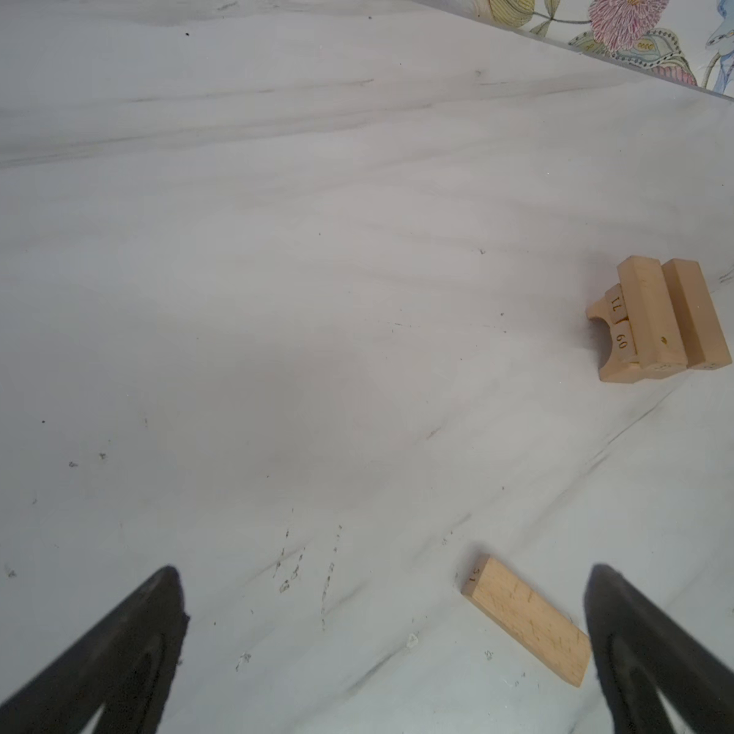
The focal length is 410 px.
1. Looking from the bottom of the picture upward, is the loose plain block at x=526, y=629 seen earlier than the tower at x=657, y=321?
Yes
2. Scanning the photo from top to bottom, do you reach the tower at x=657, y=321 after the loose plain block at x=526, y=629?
No
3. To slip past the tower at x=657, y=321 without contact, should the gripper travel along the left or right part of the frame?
Left
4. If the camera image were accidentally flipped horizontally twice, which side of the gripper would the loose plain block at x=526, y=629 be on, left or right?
Right
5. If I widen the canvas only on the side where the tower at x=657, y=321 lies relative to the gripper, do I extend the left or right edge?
Right
